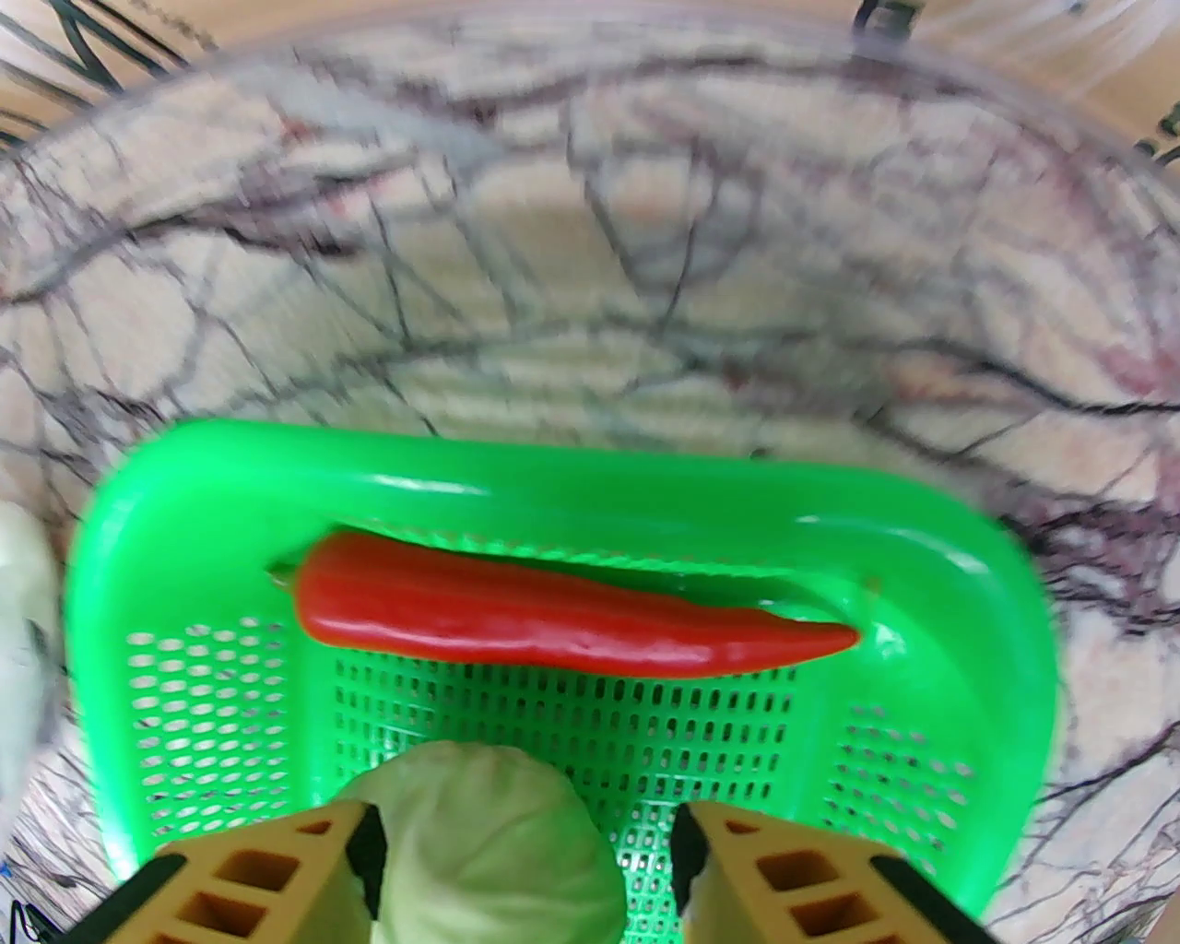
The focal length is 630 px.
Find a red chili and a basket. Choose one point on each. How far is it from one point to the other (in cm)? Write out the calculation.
Red chili: pixel (366, 591), depth ≈ 18.3 cm
Basket: pixel (218, 719), depth ≈ 18.6 cm
Offset across the image ≈ 7.9 cm
Depth offset = 18.6 - 18.3 = 0.3 cm
Straight-line distance = √(offset across the image² + depth offset²) = √(7.9² + 0.3²) = 7.9 cm
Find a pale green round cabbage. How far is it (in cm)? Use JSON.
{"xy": [498, 854], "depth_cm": 13.6}
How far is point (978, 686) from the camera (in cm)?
10.1
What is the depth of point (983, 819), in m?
0.10
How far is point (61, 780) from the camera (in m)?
0.28
